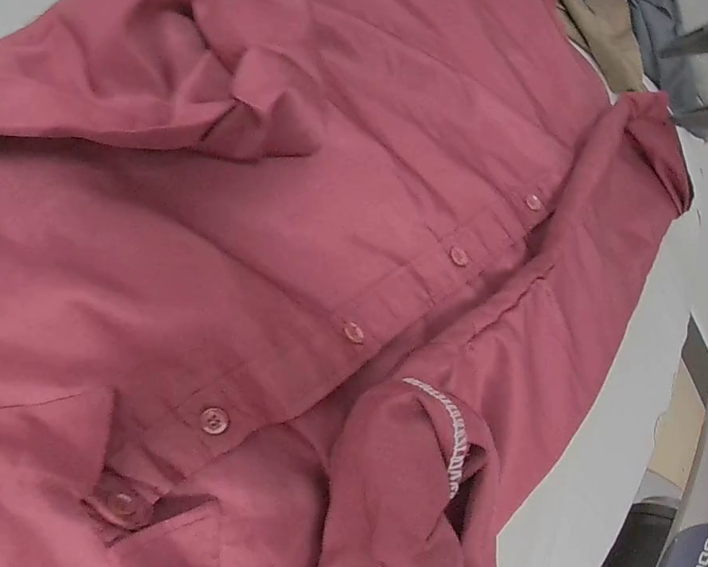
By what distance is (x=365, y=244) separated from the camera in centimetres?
19.8

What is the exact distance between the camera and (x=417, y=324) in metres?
0.197

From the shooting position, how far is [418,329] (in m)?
0.197

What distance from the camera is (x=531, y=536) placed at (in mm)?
231

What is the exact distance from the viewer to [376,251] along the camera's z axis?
7.84 inches

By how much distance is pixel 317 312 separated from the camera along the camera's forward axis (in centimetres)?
17.7
